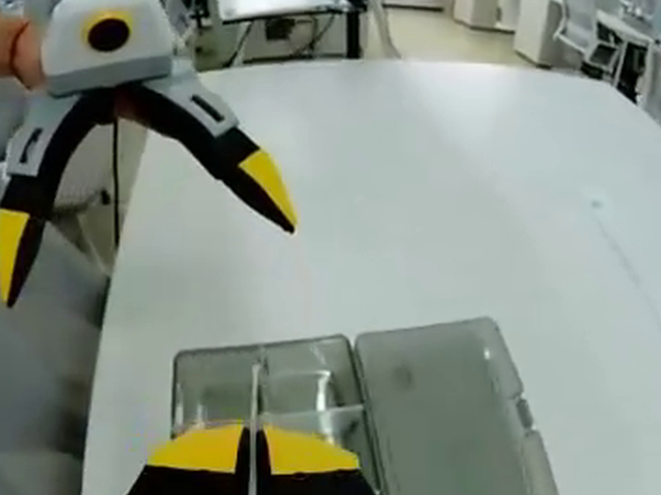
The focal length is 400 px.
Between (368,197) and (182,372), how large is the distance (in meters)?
0.27

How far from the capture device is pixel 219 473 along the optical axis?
7.6 cm

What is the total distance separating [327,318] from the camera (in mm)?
316

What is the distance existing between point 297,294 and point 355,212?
4.78 inches

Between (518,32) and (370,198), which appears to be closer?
(370,198)

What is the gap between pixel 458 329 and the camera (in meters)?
0.28

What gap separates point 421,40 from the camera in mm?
3303

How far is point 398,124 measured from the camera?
1.802 ft

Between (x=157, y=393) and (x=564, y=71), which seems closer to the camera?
(x=157, y=393)

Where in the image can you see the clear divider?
(253, 396)

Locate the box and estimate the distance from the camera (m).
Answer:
(210, 393), 0.252 m

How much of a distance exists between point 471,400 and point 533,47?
12.790ft

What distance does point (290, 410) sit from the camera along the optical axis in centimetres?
25.4

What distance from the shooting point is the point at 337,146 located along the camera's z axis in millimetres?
496

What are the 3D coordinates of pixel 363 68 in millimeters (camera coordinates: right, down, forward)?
(74, -342, 707)

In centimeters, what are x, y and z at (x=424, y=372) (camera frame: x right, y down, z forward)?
(6.7, 8.4, 25.8)

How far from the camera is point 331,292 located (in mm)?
335

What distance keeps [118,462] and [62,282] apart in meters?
0.16

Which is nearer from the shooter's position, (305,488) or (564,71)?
(305,488)
